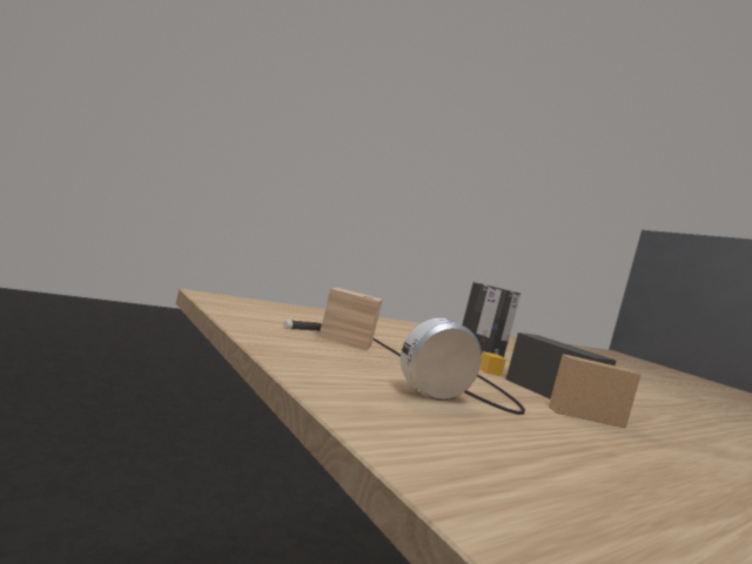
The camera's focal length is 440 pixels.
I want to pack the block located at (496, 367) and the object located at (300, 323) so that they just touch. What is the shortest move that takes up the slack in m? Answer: 0.244 m
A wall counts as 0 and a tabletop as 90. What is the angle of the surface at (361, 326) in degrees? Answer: 0 deg
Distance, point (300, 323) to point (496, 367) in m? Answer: 0.307 m
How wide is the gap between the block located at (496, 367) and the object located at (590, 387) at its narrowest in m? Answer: 0.127 m
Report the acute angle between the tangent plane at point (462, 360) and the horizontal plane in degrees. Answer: 90 deg
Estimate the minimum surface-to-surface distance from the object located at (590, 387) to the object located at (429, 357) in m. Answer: 0.130 m
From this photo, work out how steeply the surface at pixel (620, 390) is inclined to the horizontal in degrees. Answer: 90 deg
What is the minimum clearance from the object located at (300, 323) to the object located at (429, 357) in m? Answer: 0.223 m
